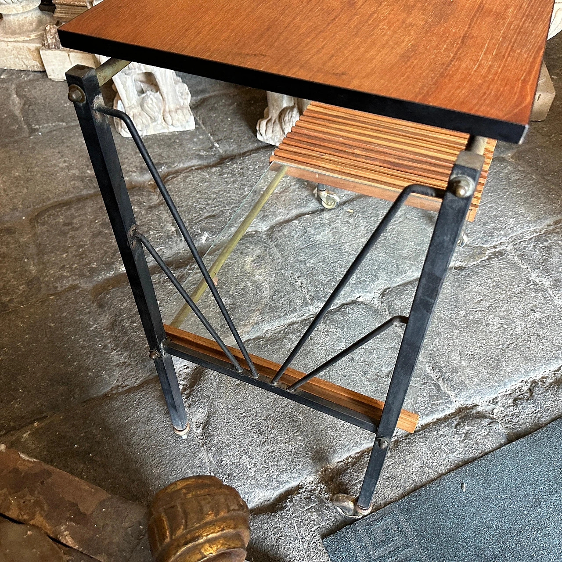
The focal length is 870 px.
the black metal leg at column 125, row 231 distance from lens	109.8 centimeters
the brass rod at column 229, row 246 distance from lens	144.9 centimeters
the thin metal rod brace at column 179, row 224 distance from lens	109.3 centimeters
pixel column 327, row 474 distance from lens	137.1 centimeters
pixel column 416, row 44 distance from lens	95.4 centimeters
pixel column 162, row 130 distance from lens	203.5 centimeters
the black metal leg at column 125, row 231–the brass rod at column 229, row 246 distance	36.9 centimeters
